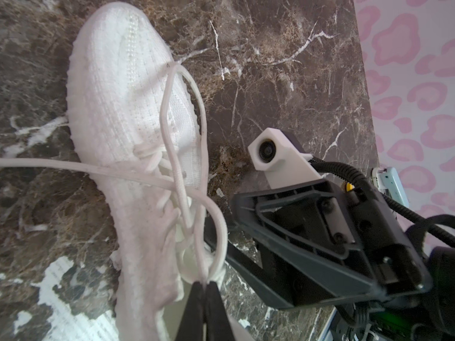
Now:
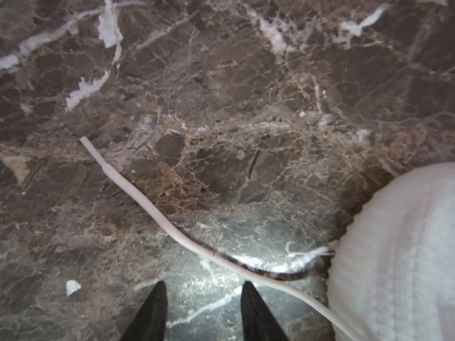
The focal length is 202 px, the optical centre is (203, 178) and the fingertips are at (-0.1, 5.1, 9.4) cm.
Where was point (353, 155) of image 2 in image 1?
[50, 23]
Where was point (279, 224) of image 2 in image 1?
out of view
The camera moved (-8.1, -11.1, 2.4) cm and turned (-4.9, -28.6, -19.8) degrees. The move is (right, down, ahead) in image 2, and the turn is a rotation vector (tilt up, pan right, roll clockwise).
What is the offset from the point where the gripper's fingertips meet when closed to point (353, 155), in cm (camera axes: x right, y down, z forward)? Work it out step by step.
In image 1: (50, 23)
Lens distortion: small
Without the rotation = (50, 23) rotated by (4.9, 28.6, 19.8) degrees = (220, -3)
Shift in y = -3 - 155 = -158 px
Pixels from centre = -3 - 178 = -181 px
Depth = (focal length * move down - pixels from centre * move ahead) / shift = (202 * (-11.1) - (-181) * 2.4) / (-158) = (-2242.2 - (-434.4)) / (-158) = -1807.8 / (-158) = 11.4 cm
Right of the camera = (x - centre x) * depth / focal length = (353 - 203) * 11.4 / 202 = 8.5 cm
Down from the camera = (y - centre y) * depth / focal length = (155 - 178) * 11.4 / 202 = -1.3 cm
Offset = (right, down, depth) - fingertips = (8.5, -1.3, 11.4) - (-0.1, 5.1, 9.4) = (8.6, -6.4, 2.0) cm
Between the fingers? no
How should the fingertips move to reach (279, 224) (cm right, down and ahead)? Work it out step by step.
In image 1: out of view, so can't triangulate
Estimated depth ~ 12.8 cm
Right of the camera = (x - centre x) * depth / focal length = (279 - 203) * 12.8 / 202 = 4.8 cm
Down from the camera = (y - centre y) * depth / focal length = (224 - 178) * 12.8 / 202 = 2.9 cm
Offset = (right, down, depth) - fingertips = (4.8, 2.9, 12.8) - (-0.1, 5.1, 9.4) = (4.9, -2.2, 3.4) cm
Between the fingers? no
